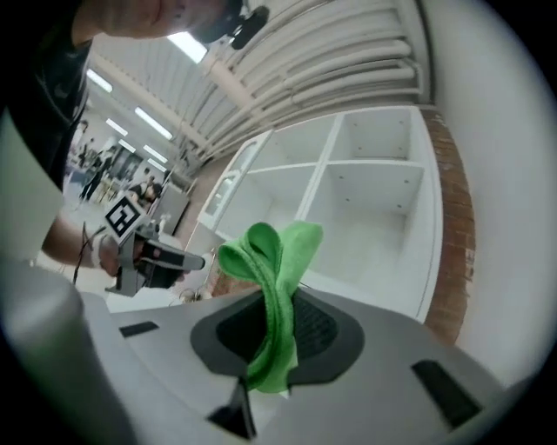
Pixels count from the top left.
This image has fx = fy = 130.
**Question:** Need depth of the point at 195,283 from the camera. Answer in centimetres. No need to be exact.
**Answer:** 76 cm

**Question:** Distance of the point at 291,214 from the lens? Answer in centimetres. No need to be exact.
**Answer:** 67 cm

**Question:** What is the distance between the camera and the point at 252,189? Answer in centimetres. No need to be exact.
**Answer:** 68 cm

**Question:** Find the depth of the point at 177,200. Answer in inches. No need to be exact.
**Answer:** 91 in

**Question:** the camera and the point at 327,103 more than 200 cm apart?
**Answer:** nope

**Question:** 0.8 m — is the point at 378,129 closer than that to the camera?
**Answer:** yep

